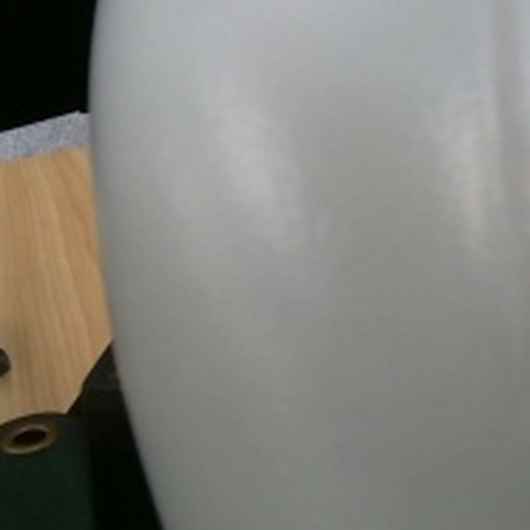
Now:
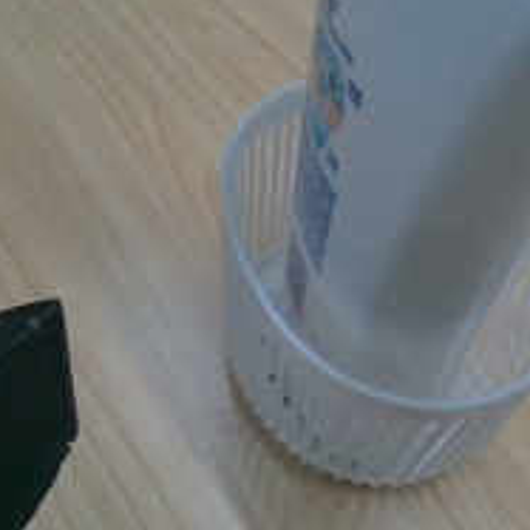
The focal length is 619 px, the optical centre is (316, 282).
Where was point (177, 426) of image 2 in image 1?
out of view
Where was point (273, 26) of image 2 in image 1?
hidden
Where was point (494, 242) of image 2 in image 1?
out of view
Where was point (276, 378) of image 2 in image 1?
out of view
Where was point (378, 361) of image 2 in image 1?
out of view
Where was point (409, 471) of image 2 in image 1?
out of view
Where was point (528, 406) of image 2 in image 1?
out of view
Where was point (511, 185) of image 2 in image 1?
out of view
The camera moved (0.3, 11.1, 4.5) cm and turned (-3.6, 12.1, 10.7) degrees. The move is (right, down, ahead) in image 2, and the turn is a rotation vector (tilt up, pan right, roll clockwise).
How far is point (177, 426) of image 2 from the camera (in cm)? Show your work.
Same point in image 1: out of view, so can't triangulate
Estimated depth ≈ 24.2 cm
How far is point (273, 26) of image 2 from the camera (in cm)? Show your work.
Same point in image 1: hidden, so can't triangulate
Estimated depth ≈ 42.4 cm
